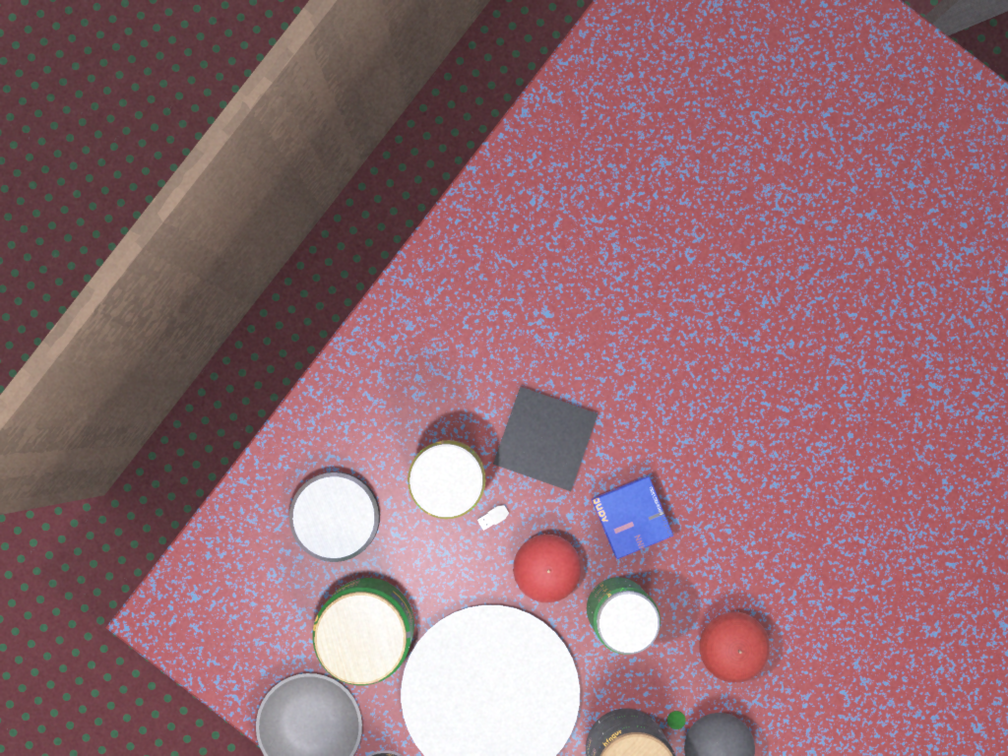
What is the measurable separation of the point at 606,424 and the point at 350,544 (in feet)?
0.894

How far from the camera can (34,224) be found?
257.9cm

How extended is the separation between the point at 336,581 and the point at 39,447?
14.06 inches

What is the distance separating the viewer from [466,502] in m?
1.711

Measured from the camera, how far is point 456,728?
183.1 centimetres

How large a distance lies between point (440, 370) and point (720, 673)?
1.289 feet

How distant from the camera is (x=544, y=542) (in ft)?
5.876

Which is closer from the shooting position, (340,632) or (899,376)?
(340,632)

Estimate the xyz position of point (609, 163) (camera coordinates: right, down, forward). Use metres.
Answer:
(0.103, -0.208, 1.850)

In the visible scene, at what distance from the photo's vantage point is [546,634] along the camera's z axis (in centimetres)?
182.3

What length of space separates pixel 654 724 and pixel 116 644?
1027 millimetres

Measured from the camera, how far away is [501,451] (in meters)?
1.833

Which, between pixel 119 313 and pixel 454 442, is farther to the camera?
pixel 119 313

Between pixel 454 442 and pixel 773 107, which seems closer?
pixel 454 442

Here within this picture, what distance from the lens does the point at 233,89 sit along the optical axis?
8.489 ft

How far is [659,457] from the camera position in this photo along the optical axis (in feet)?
6.049

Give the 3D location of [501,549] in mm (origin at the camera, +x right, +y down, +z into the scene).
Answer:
(-2, 166, 1840)
